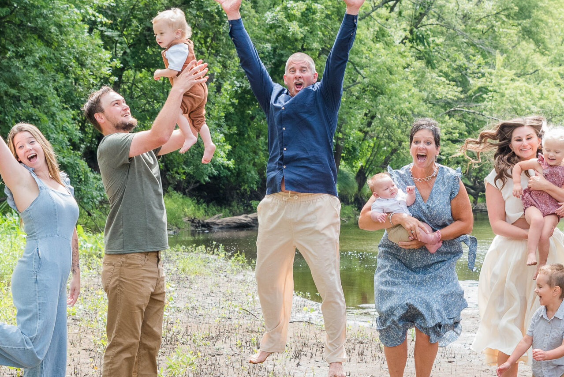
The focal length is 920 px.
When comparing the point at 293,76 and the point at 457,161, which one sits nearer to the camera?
the point at 293,76

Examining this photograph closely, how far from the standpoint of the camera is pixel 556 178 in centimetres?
623

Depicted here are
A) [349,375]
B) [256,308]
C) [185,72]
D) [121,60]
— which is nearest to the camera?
[185,72]

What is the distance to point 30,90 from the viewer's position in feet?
65.5

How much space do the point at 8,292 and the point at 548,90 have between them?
31056 mm

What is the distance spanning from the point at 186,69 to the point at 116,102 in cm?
53

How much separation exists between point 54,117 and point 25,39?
1779 millimetres

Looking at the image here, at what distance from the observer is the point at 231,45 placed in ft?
84.9

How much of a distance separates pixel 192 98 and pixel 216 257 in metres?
12.7

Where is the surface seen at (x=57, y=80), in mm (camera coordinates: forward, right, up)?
(20912, -4974, 2400)

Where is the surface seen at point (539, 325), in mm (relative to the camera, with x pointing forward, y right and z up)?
(5858, 1675, -893)

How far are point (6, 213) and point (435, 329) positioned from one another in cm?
1491

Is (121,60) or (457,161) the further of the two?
(457,161)

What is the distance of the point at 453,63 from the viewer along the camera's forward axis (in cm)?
3738

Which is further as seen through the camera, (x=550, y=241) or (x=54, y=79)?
(x=54, y=79)

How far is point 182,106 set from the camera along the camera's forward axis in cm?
617

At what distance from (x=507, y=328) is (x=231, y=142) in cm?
2484

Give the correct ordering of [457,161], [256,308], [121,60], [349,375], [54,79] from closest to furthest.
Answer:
[349,375] < [256,308] < [54,79] < [121,60] < [457,161]

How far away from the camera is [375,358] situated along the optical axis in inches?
375

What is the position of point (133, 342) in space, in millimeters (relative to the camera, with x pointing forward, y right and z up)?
(5867, -934, -972)

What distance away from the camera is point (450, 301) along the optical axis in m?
6.39

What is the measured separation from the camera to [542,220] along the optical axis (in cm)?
611

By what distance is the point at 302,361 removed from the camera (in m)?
9.05
